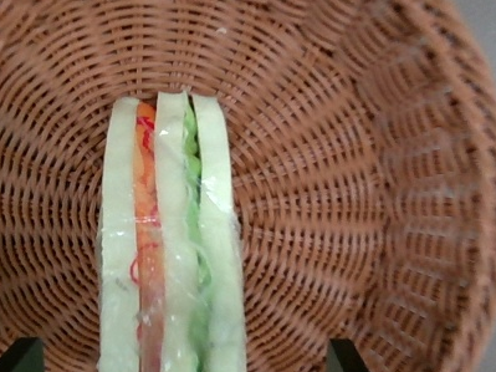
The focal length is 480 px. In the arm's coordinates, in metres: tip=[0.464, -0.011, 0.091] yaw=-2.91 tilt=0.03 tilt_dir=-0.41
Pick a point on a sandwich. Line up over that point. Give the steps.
Sandwich: pixel (173, 300)
Spot straight below the gripper: (188, 347)
Gap right in the image ~ -0.004 m
Gap up in the image ~ 0.018 m
Image right, in the arm's axes = (cos(yaw), sin(yaw)) = (cos(-2.91), sin(-2.91)) = (-0.973, -0.230)
Image up, in the arm's axes = (-sin(yaw), cos(yaw)) = (0.230, -0.973)
Move = gap right * image right + gap up * image up = -0.004 * (-0.973, -0.230) + 0.018 * (0.230, -0.973) = (0.008, -0.017) m
Target = tip + move = (0.464, -0.011) + (0.008, -0.017) = (0.472, -0.028) m
Length of the move = sqrt(0.008**2 + (-0.017)**2) = 0.019 m
Lined up before the move (within 0.02 m)? 0.019 < 0.02, so yes
